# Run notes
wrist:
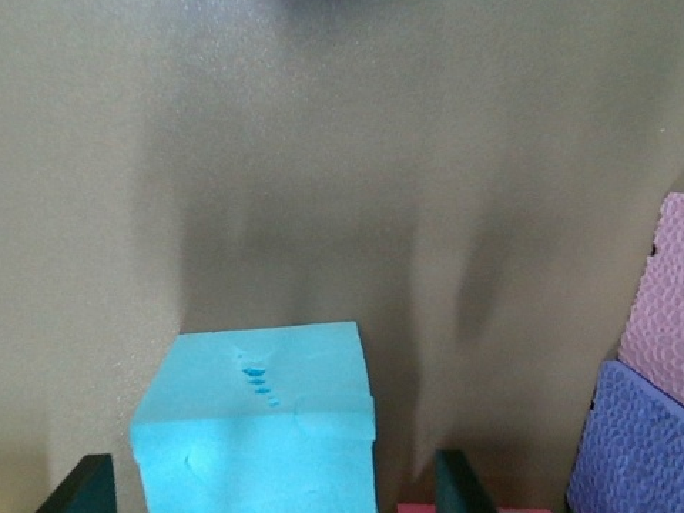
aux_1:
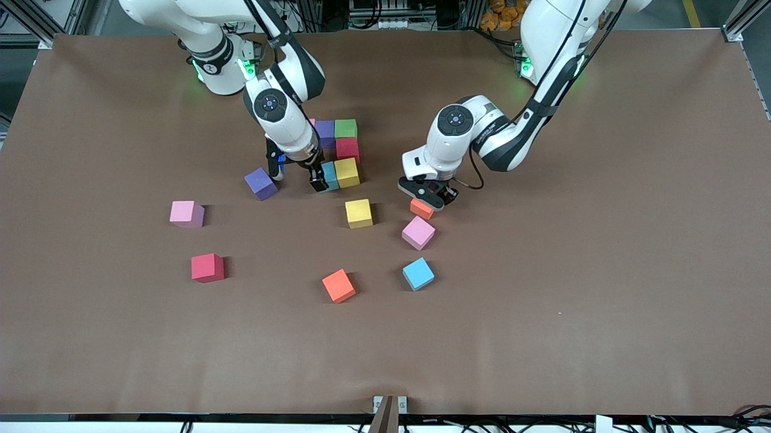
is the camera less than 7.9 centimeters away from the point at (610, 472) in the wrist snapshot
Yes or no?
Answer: No
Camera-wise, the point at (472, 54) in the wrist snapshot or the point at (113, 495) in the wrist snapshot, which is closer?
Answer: The point at (113, 495) in the wrist snapshot
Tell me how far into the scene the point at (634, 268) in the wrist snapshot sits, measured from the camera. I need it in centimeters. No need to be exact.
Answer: About 19 centimeters
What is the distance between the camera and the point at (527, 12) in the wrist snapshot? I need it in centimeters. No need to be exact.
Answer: About 17 centimeters
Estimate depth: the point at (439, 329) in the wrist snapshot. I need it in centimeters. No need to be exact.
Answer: About 19 centimeters
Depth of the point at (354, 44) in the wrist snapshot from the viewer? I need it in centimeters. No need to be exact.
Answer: About 17 centimeters
